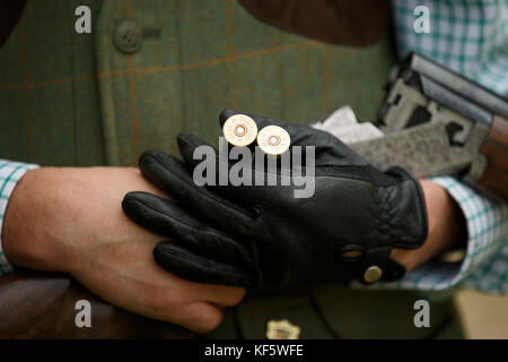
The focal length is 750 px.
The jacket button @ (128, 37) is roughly 23 millimeters across.
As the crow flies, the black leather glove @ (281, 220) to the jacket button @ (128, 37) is 169 millimeters.
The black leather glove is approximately 112 millimeters in width.
